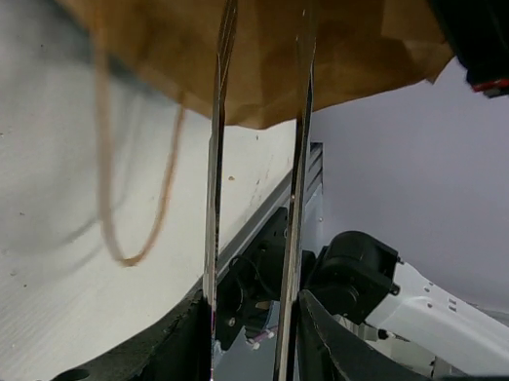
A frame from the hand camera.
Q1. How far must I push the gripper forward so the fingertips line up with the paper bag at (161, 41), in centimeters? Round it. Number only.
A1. 15

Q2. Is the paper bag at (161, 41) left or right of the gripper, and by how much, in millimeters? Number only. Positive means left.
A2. 58

